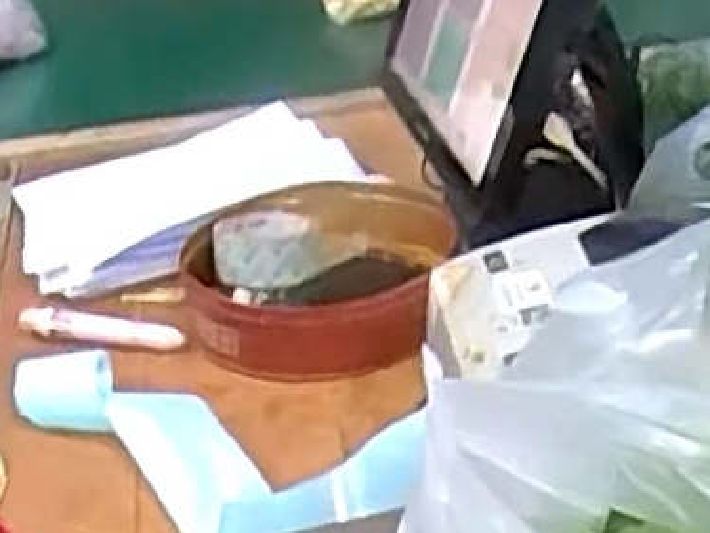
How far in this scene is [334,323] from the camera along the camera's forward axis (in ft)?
3.315

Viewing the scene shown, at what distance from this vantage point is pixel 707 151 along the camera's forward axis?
0.957 meters

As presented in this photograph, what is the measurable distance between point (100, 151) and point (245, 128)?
167mm

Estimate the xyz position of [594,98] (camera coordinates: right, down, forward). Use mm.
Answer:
(200, -141, 1040)

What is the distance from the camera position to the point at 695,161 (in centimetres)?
96.7

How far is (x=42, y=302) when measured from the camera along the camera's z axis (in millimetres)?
1105

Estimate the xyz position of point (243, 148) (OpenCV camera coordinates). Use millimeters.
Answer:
(-118, -127, 1368)

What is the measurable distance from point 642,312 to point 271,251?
686 millimetres

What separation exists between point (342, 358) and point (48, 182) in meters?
0.533

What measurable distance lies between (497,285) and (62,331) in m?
0.441

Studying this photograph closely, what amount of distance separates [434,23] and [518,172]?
0.150m

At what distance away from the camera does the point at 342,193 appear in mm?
1217

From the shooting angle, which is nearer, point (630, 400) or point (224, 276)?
point (630, 400)

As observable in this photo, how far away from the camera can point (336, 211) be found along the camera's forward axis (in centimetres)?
121.9

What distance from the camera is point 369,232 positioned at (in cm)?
120.3

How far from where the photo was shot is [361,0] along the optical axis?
5.597 ft

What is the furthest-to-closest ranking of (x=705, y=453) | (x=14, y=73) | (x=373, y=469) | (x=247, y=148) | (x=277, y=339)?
1. (x=14, y=73)
2. (x=247, y=148)
3. (x=277, y=339)
4. (x=373, y=469)
5. (x=705, y=453)

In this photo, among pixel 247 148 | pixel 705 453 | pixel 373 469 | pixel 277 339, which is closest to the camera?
pixel 705 453

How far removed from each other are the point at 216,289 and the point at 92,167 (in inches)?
15.05

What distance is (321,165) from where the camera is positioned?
132.7cm

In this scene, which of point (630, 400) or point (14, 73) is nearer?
point (630, 400)

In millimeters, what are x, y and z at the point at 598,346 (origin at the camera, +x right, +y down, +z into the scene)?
(80, 26, 406)

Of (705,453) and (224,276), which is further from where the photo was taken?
(224,276)
